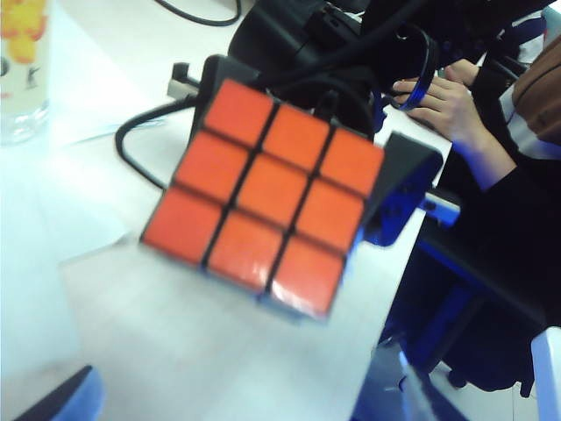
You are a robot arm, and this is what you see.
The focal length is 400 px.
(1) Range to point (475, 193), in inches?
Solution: 28.2
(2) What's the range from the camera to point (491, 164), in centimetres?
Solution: 66.8
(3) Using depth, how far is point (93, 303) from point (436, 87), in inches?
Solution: 24.0
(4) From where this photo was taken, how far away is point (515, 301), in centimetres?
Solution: 66.5
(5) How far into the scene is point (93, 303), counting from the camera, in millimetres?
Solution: 210
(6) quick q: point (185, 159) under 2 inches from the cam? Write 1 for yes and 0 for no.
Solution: 0
